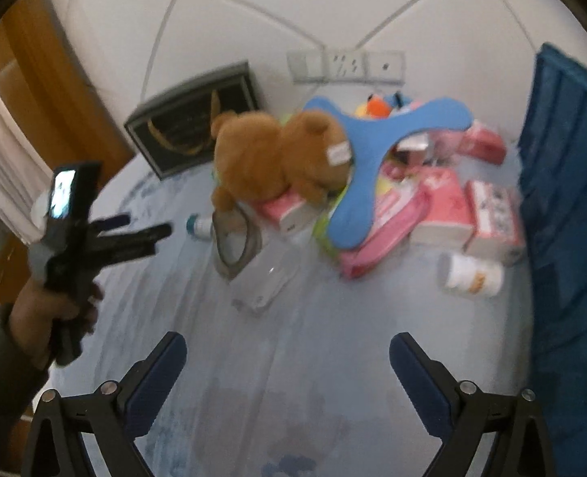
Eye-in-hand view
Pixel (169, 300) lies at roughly 324 millimeters from the camera.
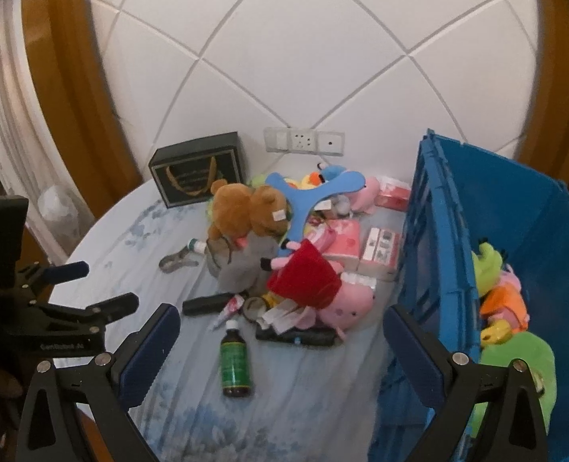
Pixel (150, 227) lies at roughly 699 millimeters from the camera.
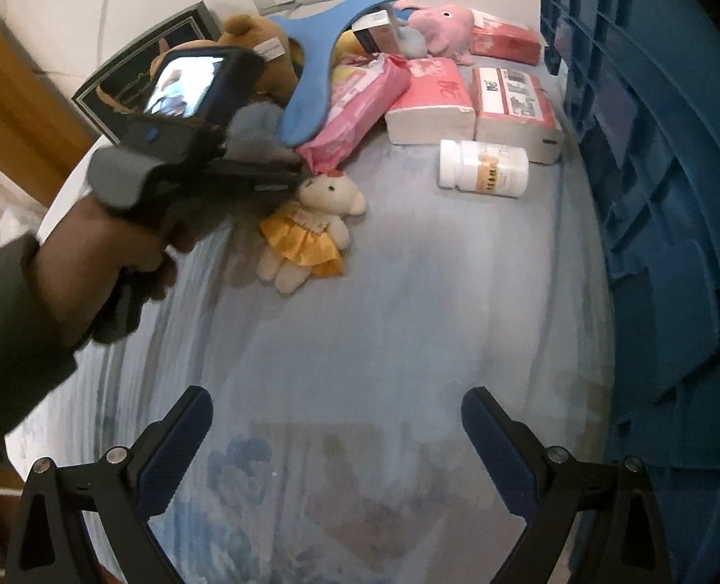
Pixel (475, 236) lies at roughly 256 millimeters from the camera.
